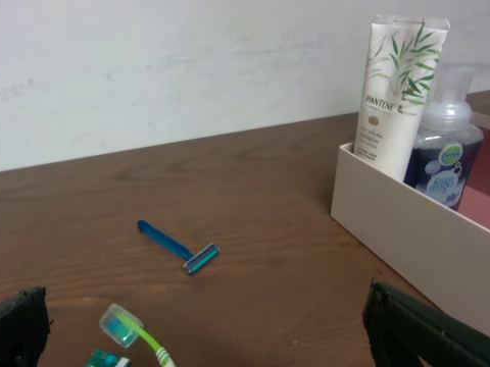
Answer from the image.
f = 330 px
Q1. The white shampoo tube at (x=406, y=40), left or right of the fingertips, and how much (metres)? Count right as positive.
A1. 0.166

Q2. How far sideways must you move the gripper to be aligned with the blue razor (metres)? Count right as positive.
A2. -0.004

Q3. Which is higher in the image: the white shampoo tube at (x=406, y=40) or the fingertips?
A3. the white shampoo tube at (x=406, y=40)

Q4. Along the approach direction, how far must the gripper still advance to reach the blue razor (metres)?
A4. 0.194

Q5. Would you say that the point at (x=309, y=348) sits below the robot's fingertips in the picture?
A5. yes

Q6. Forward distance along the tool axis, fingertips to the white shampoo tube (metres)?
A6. 0.216

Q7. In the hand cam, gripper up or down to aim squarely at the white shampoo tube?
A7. up

